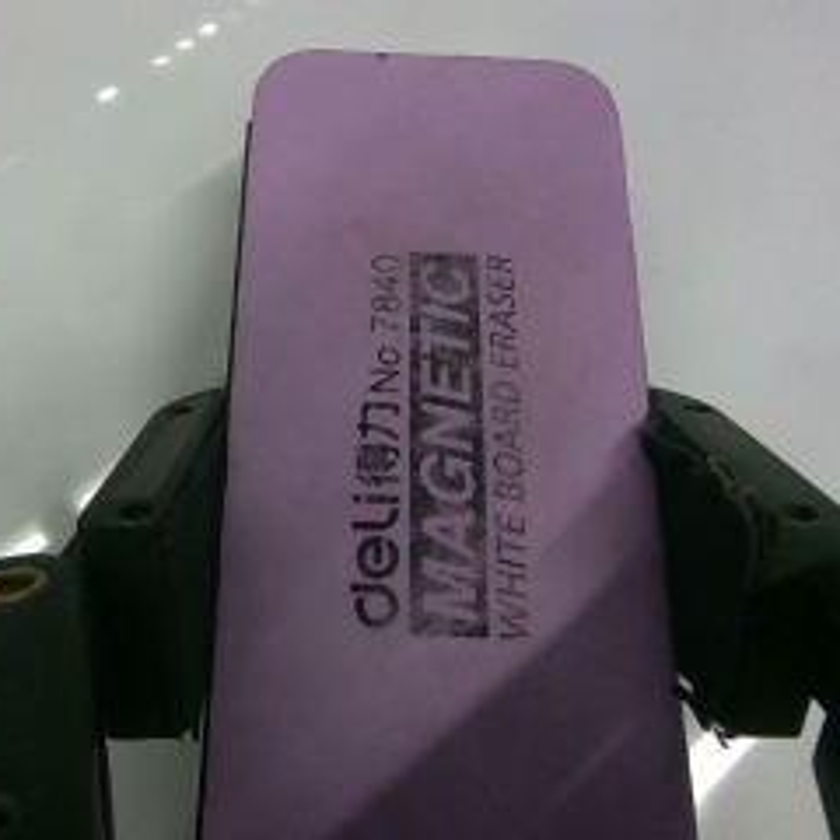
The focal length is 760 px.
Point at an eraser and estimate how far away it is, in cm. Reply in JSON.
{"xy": [446, 708], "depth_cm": 7.4}
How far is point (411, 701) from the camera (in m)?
0.074
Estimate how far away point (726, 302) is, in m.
0.128
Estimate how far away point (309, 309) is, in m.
0.086
